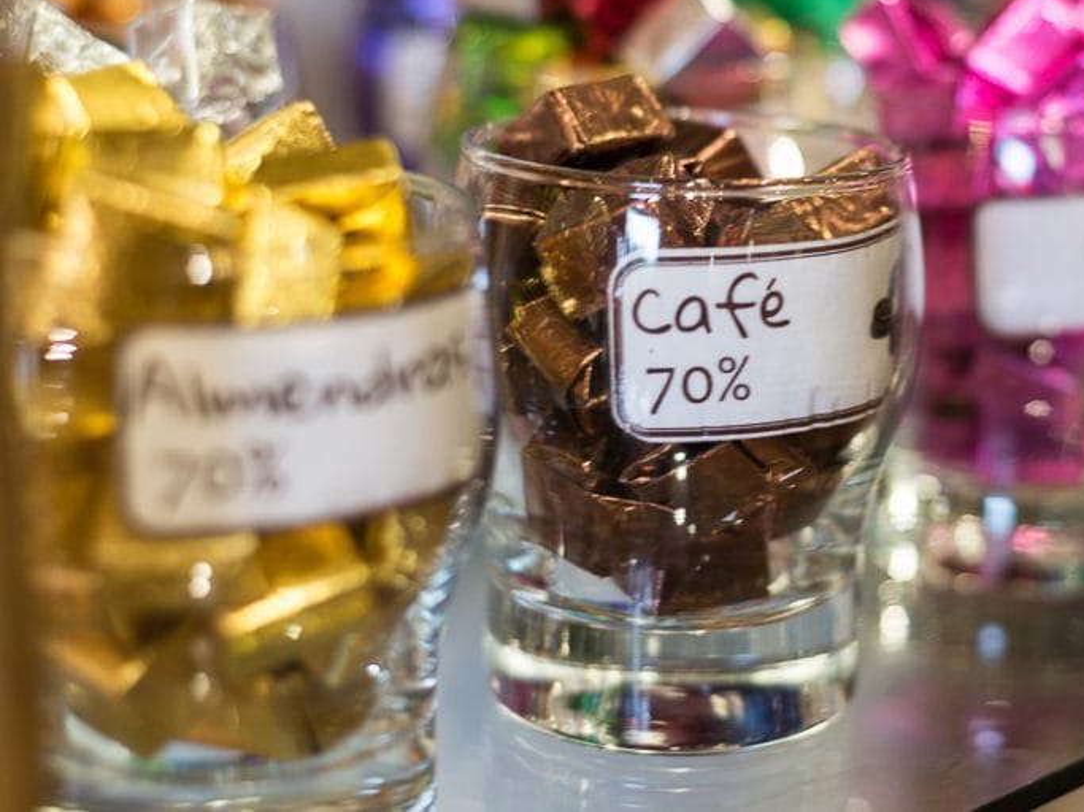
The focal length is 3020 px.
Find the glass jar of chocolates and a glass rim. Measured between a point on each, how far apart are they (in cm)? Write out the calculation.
Glass jar of chocolates: pixel (688, 408), depth ≈ 44.6 cm
Glass rim: pixel (692, 186), depth ≈ 44.7 cm
Offset in the image plane ≈ 3.3 cm
Depth offset = 44.7 - 44.6 = 0.1 cm
Straight-line distance = sqrt(offset in the image plane^2 + depth offset^2) = sqrt(3.3^2 + 0.1^2) = 3.3 cm
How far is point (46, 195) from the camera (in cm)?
40.1
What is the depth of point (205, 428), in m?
0.395
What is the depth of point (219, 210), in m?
0.396
